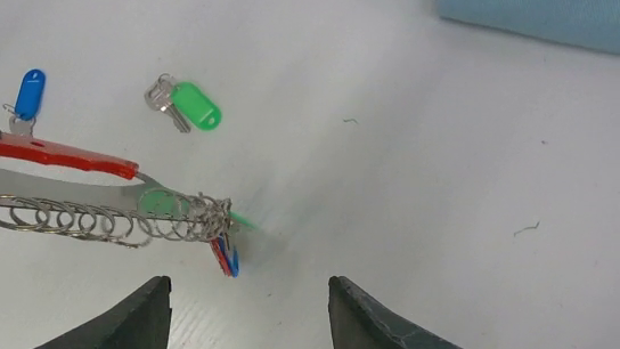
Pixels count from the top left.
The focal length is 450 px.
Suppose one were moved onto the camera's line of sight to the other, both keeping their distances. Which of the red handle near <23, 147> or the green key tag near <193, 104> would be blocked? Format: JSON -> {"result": "the green key tag"}
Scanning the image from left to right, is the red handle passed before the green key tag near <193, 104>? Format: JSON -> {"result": "yes"}
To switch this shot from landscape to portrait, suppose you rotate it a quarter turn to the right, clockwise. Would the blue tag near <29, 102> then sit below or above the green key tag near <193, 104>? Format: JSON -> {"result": "above"}
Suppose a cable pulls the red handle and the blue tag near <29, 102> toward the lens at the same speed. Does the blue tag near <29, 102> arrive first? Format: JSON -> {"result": "no"}
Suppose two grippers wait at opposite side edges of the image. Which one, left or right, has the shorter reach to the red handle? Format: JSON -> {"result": "left"}
